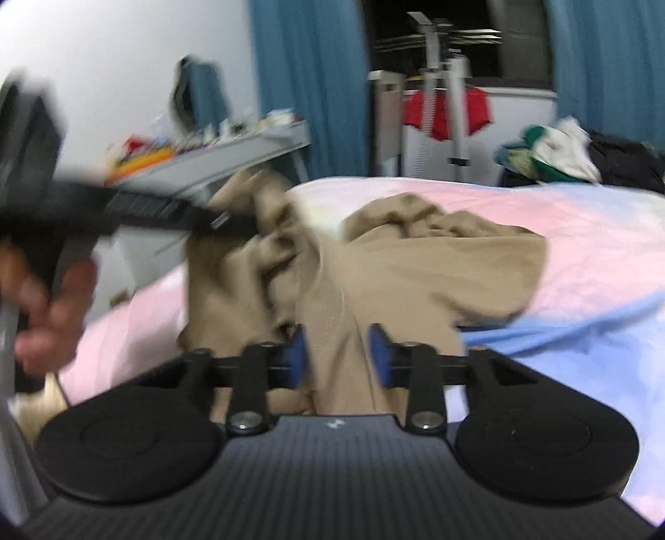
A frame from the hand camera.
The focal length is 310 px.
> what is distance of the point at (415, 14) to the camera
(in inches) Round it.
34
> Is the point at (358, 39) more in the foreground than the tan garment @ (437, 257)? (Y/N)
N.
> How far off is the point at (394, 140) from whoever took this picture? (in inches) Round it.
47
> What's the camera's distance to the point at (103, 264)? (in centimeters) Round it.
111
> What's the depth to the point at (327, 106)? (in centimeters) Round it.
174
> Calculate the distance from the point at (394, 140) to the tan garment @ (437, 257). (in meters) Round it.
1.02
